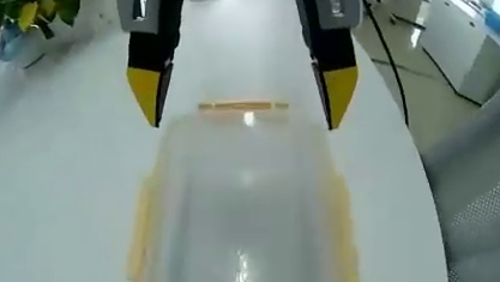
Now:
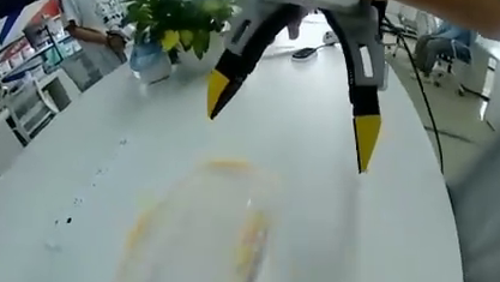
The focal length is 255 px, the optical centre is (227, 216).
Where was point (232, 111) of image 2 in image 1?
[104, 87]
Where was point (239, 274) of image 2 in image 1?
out of view
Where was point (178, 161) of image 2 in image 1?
[40, 187]
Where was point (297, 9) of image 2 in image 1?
moved
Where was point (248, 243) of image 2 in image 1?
out of view
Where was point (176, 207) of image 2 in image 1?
[46, 267]
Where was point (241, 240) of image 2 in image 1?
out of view
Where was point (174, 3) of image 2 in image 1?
out of view
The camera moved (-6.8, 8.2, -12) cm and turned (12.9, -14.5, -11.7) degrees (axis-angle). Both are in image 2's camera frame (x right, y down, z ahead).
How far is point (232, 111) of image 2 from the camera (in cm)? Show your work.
In image 1: (104, 87)
Lens distortion: too large to triangulate
Depth ≈ 49.4 cm
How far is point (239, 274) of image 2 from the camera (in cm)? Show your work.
In image 1: out of view, so can't triangulate
Depth ≈ 27.3 cm
